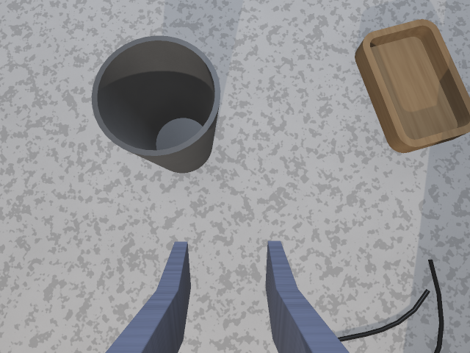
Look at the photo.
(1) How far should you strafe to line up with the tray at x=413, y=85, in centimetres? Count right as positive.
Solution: +15.6
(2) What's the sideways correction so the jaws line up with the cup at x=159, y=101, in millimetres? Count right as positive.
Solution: -50
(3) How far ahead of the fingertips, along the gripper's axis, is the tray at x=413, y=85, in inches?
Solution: 6.9
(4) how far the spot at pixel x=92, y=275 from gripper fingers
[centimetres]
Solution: 16.2
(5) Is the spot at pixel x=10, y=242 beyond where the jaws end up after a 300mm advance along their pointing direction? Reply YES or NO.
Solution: NO
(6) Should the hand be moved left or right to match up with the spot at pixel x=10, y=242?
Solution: left
